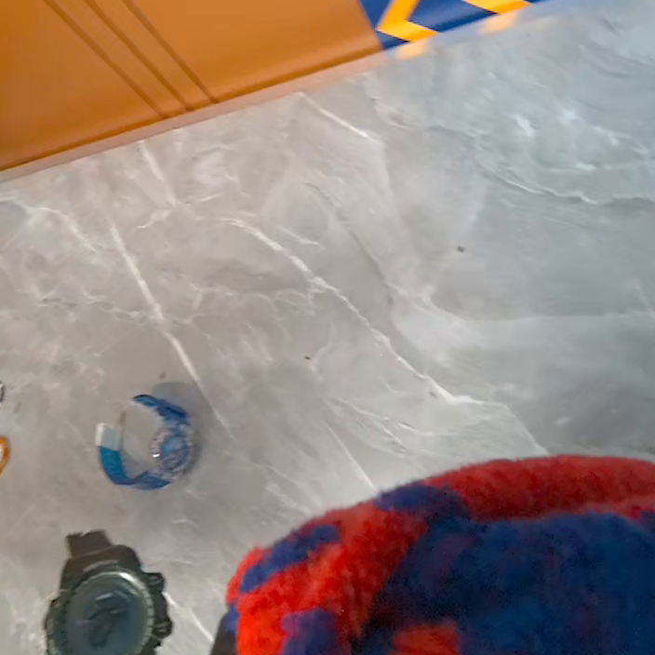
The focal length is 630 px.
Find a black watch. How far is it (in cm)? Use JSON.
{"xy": [108, 626], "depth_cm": 28.3}
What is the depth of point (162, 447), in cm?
48.3
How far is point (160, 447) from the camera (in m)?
0.481
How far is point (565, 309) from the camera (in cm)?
41.0
